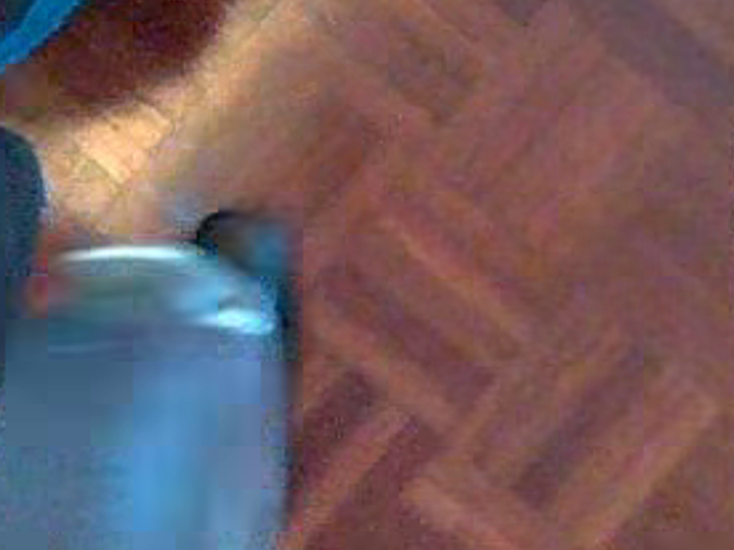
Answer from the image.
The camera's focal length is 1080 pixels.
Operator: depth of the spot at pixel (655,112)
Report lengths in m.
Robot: 0.621 m
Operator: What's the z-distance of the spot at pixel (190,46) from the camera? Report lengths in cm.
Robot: 61.9 cm
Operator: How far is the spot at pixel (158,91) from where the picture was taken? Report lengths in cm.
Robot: 62.3 cm
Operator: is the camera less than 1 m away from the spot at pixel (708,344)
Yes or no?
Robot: yes
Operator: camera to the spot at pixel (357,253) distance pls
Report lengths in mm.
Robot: 636 mm
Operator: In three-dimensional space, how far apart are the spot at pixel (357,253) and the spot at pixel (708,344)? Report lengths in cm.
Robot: 21.6 cm
